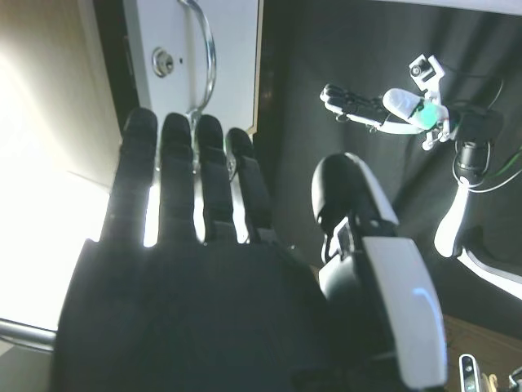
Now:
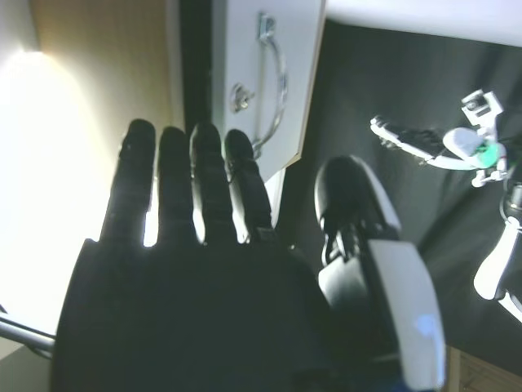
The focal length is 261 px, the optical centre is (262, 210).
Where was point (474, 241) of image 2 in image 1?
[437, 205]
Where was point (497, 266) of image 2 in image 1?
[454, 225]
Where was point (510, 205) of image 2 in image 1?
[460, 165]
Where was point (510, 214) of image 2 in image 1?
[461, 174]
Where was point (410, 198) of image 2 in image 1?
[375, 168]
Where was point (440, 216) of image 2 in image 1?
[404, 183]
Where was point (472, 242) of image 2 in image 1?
[436, 206]
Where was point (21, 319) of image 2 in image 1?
out of view
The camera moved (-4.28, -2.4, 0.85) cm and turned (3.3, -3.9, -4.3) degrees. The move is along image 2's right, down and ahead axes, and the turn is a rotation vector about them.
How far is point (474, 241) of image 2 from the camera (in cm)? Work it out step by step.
In image 1: (437, 205)
Lens distortion: too large to triangulate
Depth ≈ 88.9 cm
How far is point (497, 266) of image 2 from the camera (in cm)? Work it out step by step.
In image 1: (454, 225)
Lens distortion: too large to triangulate
Depth ≈ 54.5 cm
